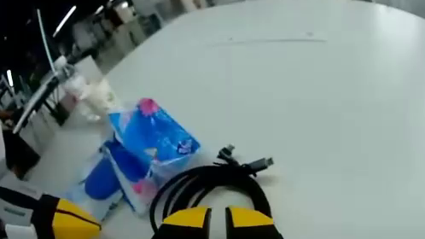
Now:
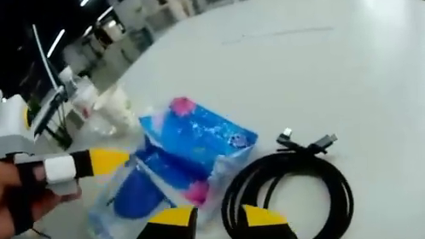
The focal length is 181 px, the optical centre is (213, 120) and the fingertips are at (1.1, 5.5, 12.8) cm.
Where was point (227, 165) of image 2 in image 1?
[163, 169]
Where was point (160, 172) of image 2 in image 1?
[120, 164]
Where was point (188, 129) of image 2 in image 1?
[147, 129]
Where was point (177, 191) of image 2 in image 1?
[130, 183]
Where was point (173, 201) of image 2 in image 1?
[125, 191]
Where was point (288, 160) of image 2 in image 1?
[221, 174]
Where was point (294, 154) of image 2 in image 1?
[228, 170]
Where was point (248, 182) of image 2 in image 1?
[185, 188]
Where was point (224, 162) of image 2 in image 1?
[159, 166]
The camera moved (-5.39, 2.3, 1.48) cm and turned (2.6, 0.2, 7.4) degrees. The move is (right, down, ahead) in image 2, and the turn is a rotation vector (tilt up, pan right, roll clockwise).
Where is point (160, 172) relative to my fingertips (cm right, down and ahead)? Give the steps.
Match in image 1: (120, 164)
Lens distortion: too large to triangulate
Estimated depth ~ 19.3 cm
Right of the camera ~ -6.0 cm
Down from the camera ~ 5.9 cm
Offset = (right, down, depth) - fingertips = (-6.0, 5.9, 19.3) - (1.1, 5.5, 12.8) = (-7.1, 0.4, 6.5) cm
Is that point where the fingertips would close? no
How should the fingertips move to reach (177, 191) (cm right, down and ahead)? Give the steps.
Match in image 1: (130, 183)
Lens distortion: too large to triangulate
Estimated depth ~ 17.3 cm
Right of the camera ~ -3.6 cm
Down from the camera ~ 7.3 cm
Offset = (right, down, depth) - fingertips = (-3.6, 7.3, 17.3) - (1.1, 5.5, 12.8) = (-4.7, 1.8, 4.5) cm
Is that point where the fingertips would close? no
